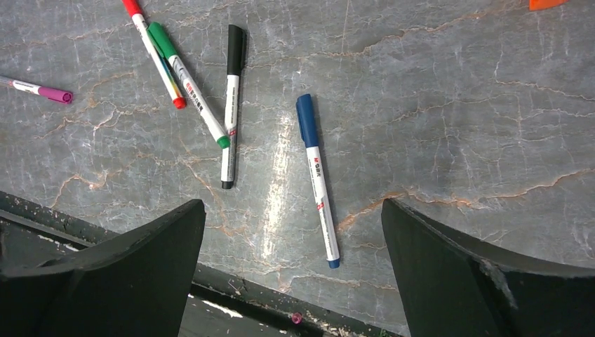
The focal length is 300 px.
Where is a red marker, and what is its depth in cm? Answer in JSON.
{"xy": [154, 54], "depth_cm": 28.2}
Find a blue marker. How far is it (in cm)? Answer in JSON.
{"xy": [304, 107], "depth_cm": 23.9}
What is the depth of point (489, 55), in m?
0.205
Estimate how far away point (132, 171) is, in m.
0.316
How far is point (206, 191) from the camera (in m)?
0.289
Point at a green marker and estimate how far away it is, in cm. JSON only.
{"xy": [158, 35], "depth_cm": 27.7}
